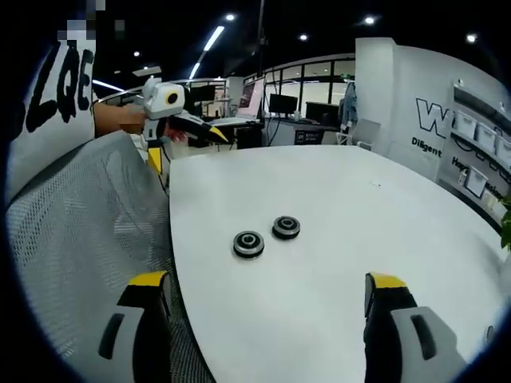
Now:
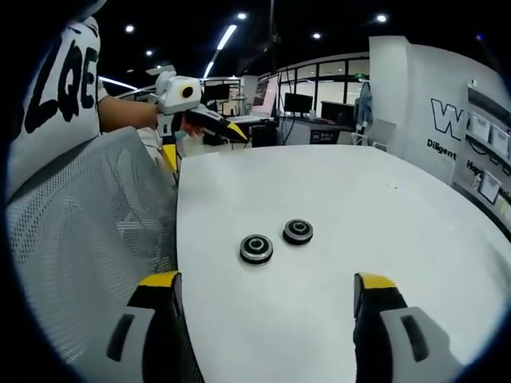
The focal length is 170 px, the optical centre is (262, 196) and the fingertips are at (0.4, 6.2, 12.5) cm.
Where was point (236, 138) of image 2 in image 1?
[219, 141]
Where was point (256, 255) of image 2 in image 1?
[249, 249]
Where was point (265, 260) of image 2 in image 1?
[257, 254]
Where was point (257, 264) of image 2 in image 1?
[249, 258]
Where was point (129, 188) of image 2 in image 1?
[122, 191]
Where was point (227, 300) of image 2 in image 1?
[224, 293]
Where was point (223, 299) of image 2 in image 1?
[220, 292]
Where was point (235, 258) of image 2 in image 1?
[229, 253]
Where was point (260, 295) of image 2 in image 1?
[255, 287]
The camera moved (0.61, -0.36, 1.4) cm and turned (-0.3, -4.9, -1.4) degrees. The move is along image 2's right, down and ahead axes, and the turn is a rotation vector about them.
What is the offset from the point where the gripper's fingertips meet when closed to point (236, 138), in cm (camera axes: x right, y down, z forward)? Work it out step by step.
Match in image 1: (219, 141)
Lens distortion: small
Corrected for the turn = (219, 141) rotated by (0.3, 4.9, 1.4) degrees = (235, 140)
Parallax in y = 140 - 138 = 2 px, too small to triangulate
Depth ≈ 26.2 cm
Right of the camera ≈ -4.2 cm
Down from the camera ≈ -9.5 cm
From the fingertips = (right, down, depth) - fingertips = (-4.2, -9.5, 26.2) - (0.4, 6.2, 12.5) = (-4.6, -15.7, 13.7) cm
Between the fingers? no
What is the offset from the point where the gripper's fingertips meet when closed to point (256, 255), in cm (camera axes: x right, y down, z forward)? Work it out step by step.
Match in image 1: (249, 249)
Lens distortion: small
Corrected for the turn = (249, 249) rotated by (0.3, 4.9, 1.4) degrees = (262, 248)
Parallax in y = 248 - 255 = -7 px, too small to triangulate
Depth ≈ 19.9 cm
Right of the camera ≈ -0.7 cm
Down from the camera ≈ 7.2 cm
From the fingertips = (right, down, depth) - fingertips = (-0.7, 7.2, 19.9) - (0.4, 6.2, 12.5) = (-1.1, 1.0, 7.4) cm
Between the fingers? no
